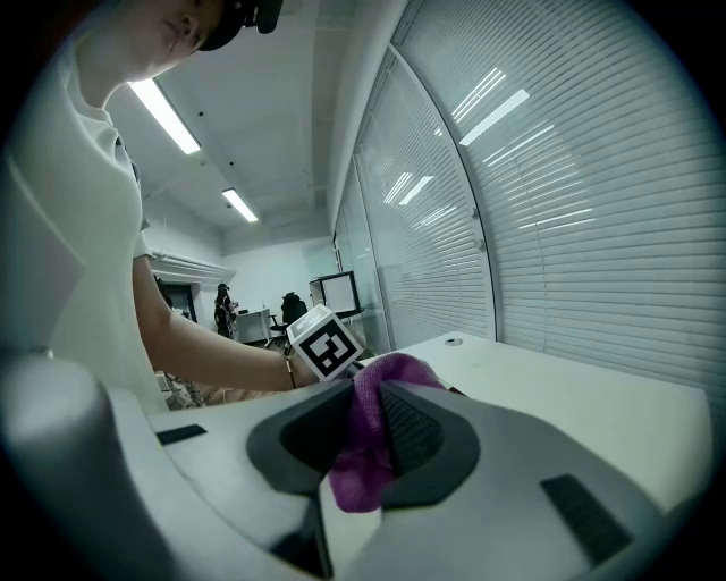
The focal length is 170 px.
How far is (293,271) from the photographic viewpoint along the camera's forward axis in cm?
434.4

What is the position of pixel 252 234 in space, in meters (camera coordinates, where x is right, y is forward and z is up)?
(-3.066, 4.060, 1.631)

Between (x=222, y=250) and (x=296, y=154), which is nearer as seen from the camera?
(x=296, y=154)

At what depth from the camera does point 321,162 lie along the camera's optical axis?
2781 mm

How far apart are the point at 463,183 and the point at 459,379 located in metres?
0.603

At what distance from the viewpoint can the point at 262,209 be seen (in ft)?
12.456

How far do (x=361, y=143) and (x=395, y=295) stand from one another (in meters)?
1.451

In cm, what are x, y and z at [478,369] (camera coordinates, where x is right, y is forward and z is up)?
(29.3, 37.2, -19.5)

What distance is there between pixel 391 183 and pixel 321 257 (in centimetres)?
377.8

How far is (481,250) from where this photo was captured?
0.478 m

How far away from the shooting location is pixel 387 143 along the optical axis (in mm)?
891

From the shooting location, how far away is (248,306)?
409.9 centimetres

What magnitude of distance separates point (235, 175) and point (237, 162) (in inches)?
12.47

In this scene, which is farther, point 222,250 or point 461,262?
point 222,250

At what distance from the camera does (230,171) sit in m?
2.153

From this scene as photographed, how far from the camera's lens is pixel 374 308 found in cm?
187.6

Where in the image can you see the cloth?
(366, 448)

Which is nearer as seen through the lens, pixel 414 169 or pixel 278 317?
pixel 414 169
